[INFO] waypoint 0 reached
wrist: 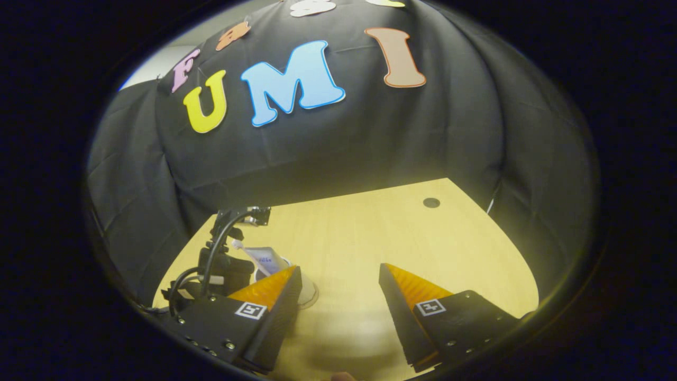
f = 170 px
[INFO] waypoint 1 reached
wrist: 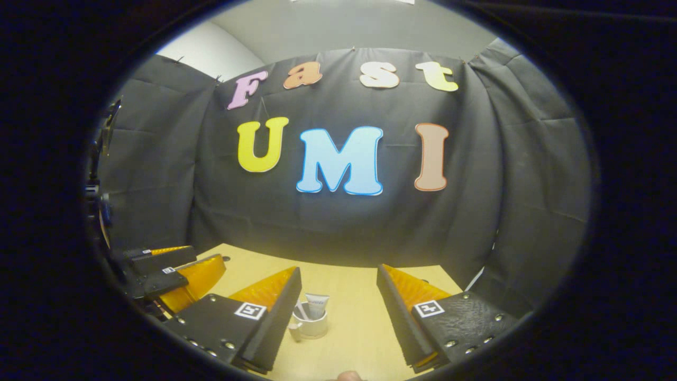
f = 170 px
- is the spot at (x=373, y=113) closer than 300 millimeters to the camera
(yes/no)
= No
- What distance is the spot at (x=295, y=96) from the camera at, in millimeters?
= 711
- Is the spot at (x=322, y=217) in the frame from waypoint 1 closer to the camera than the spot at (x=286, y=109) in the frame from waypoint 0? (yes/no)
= No
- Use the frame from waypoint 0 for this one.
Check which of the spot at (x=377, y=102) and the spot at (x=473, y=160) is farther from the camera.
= spot at (x=473, y=160)
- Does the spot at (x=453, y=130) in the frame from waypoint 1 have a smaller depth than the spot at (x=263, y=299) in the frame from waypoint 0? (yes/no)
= No
